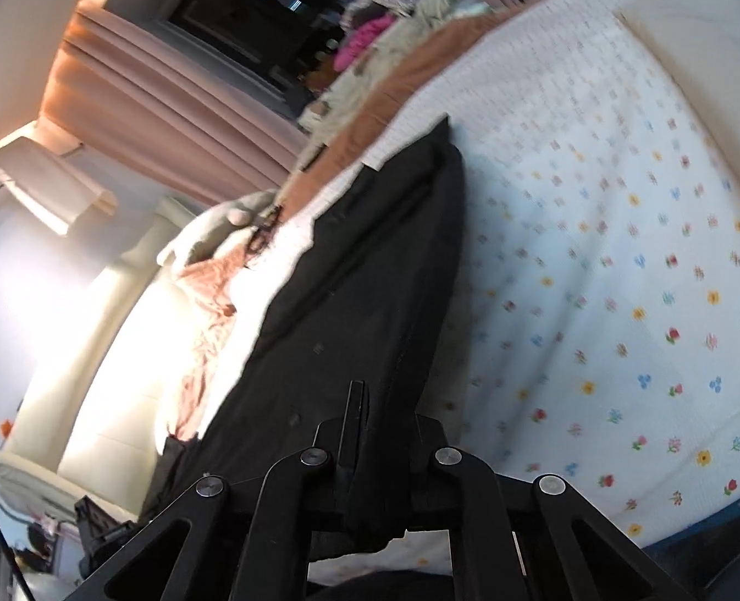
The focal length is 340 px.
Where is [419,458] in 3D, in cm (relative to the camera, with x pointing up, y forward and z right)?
(-4.4, 8.7, 1.4)

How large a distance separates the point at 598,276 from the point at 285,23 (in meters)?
2.256

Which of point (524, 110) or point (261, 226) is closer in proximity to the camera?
point (524, 110)

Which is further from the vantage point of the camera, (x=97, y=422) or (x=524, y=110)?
(x=97, y=422)

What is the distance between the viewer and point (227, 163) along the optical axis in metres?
1.740

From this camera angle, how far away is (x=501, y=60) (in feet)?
1.642

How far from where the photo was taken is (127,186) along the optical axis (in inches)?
70.09

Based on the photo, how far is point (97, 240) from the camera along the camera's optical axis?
1512 millimetres

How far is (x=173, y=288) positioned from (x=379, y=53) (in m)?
1.492

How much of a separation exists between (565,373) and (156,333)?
163.9cm

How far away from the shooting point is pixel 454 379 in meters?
0.222

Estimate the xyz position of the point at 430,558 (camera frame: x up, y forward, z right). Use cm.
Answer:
(-15.2, 15.5, 3.5)

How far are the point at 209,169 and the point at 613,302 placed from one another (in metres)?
2.102

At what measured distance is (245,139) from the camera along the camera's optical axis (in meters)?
1.648

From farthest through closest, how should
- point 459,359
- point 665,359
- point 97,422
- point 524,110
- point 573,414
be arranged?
point 97,422
point 524,110
point 459,359
point 573,414
point 665,359

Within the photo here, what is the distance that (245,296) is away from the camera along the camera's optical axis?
1080 mm

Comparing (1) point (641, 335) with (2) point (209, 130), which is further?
(2) point (209, 130)

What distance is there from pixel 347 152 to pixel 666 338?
3.008 feet

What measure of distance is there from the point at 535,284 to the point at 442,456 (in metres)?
0.160

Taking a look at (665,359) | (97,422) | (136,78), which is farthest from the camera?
(136,78)

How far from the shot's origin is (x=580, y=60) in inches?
11.18

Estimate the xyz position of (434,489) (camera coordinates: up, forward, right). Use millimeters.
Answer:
(-47, 75, 16)

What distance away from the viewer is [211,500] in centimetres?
6.3
